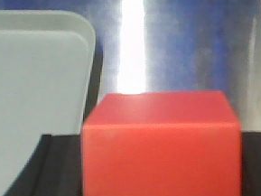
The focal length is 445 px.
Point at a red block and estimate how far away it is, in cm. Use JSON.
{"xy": [162, 180], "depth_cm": 9.3}
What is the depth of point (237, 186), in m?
0.094
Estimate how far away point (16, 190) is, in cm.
9.1
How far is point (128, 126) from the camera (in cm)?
9.1
